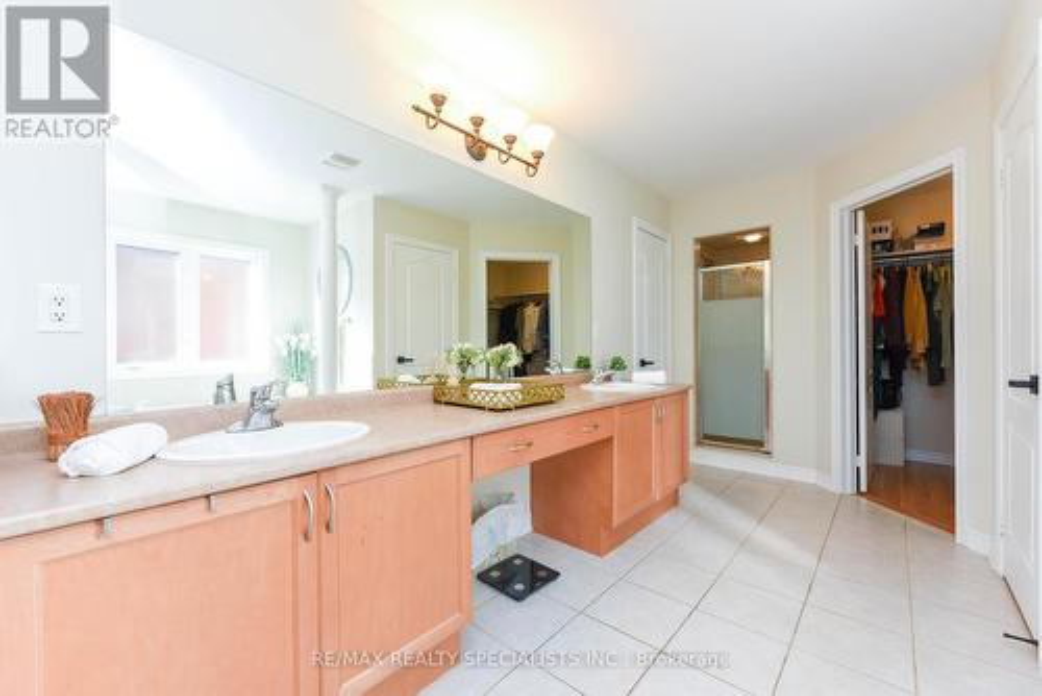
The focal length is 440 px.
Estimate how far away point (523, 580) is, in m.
1.940
